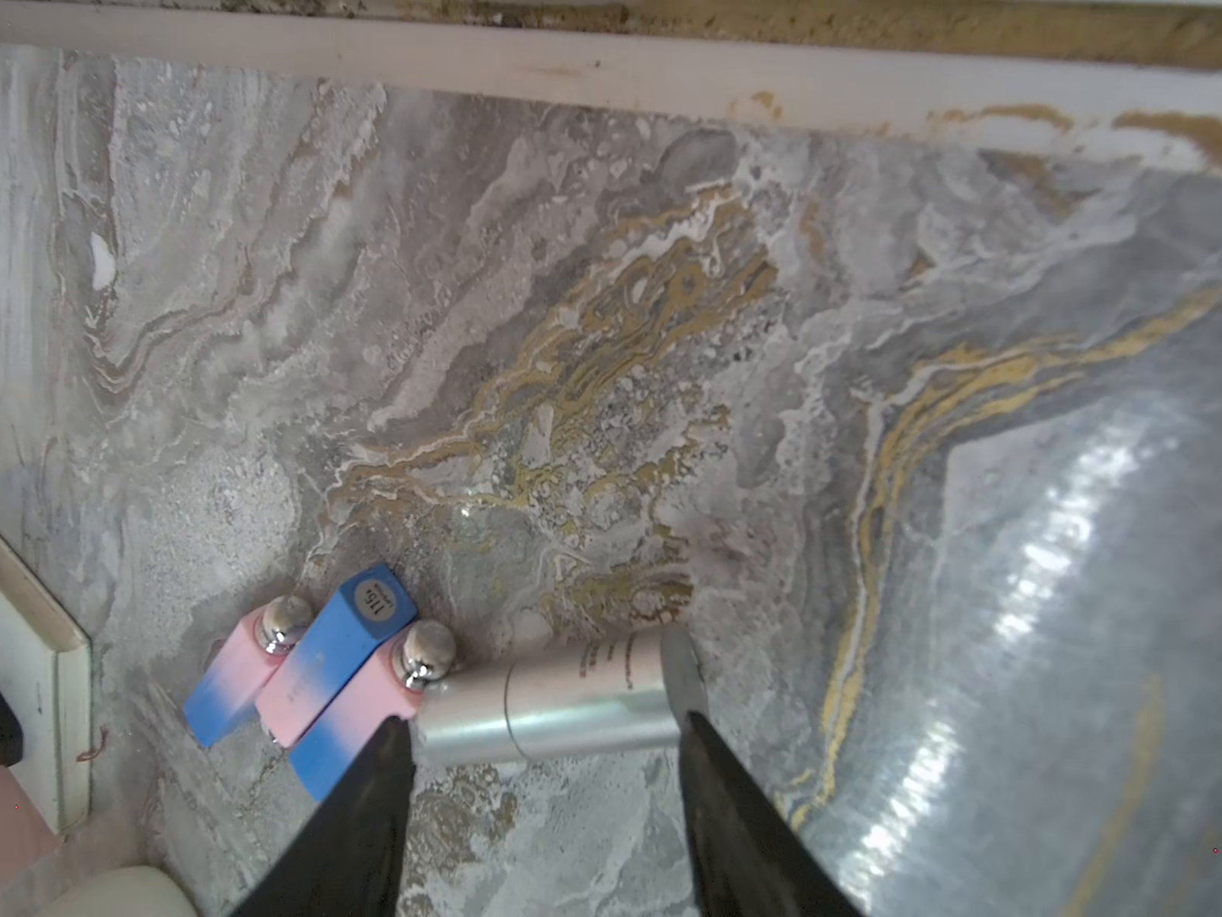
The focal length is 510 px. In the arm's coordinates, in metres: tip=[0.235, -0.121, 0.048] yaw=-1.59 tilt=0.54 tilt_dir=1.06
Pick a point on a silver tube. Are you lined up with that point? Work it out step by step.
Silver tube: pixel (605, 695)
Spot straight below the gripper: (600, 673)
Gap right in the image: about 0.002 m
Gap up in the image: about -0.004 m
Image right, in the arm's axes = (cos(yaw), sin(yaw)) = (cos(-1.59), sin(-1.59)) = (-0.019, -1.000)
Image up, in the arm's axes = (-sin(yaw), cos(yaw)) = (1.000, -0.019)
Move = gap right * image right + gap up * image up = 0.002 * (-0.019, -1.000) + (-0.004) * (1.000, -0.019) = (-0.004, -0.002) m
Target = tip + move = (0.235, -0.121) + (-0.004, -0.002) = (0.231, -0.123) m
Length of the move = sqrt((-0.004)^2 + (-0.002)^2) = 0.004 m
Lined up (within 0.02 m)? 0.004 < 0.02, so yes
